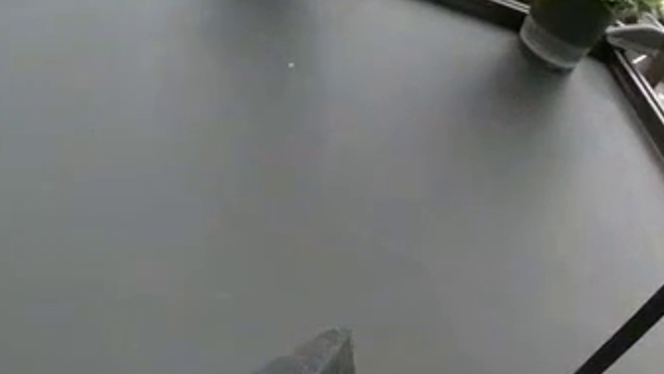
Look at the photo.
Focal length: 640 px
How far away from the viewer does the surface at (x=489, y=262) sit?
36.9 centimetres
How far away from the viewer does the surface at (x=317, y=204) sit?
36.3 centimetres
How far away from the viewer does the surface at (x=52, y=22) sit?
41.0 centimetres
How far away from the viewer does the surface at (x=244, y=331) sit?
28.9 centimetres
